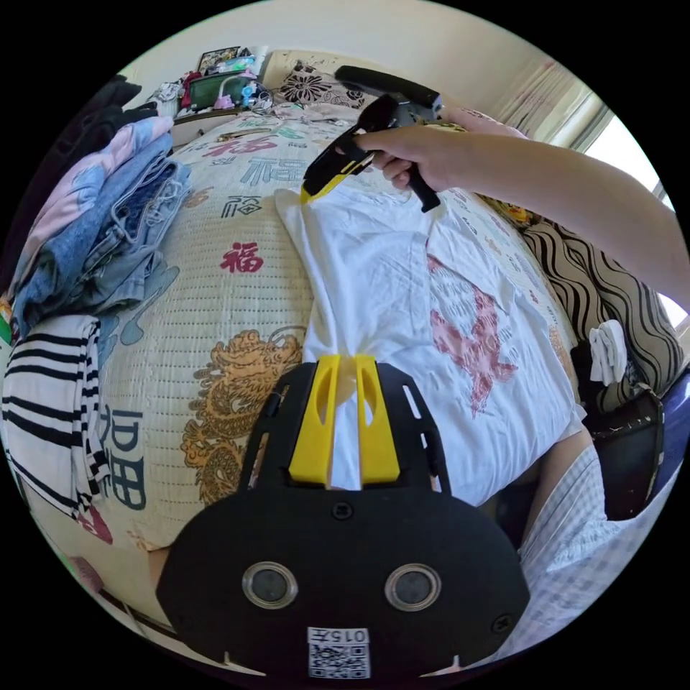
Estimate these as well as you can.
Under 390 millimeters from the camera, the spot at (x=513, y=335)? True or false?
True
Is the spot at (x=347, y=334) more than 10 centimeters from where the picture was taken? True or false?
True
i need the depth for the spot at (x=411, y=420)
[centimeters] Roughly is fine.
Around 8 centimeters.
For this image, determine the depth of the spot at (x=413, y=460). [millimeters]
The depth is 63 millimeters.
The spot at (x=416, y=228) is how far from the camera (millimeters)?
I'd say 264 millimeters.
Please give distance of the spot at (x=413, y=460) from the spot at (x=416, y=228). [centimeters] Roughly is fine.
They're about 31 centimeters apart.
